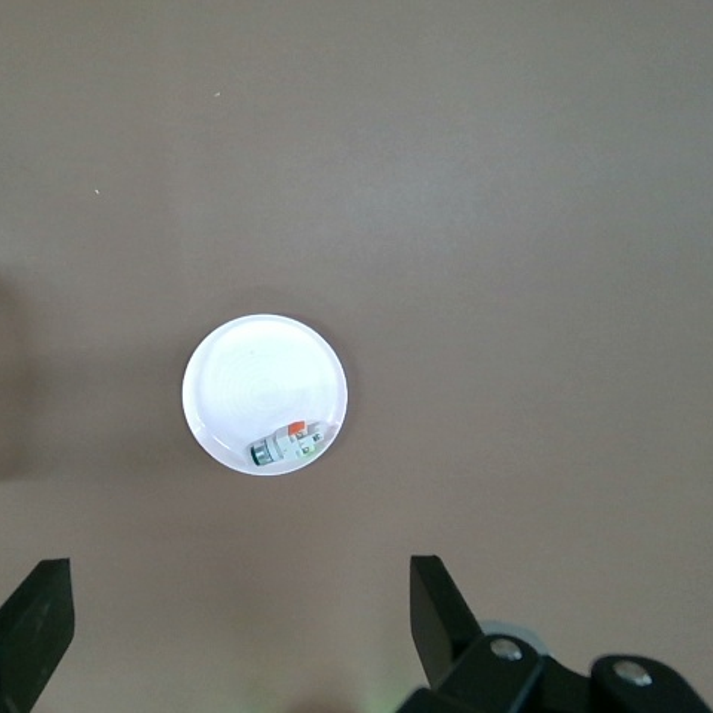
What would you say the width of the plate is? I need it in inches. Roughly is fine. 7 inches
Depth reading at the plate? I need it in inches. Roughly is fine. 26 inches
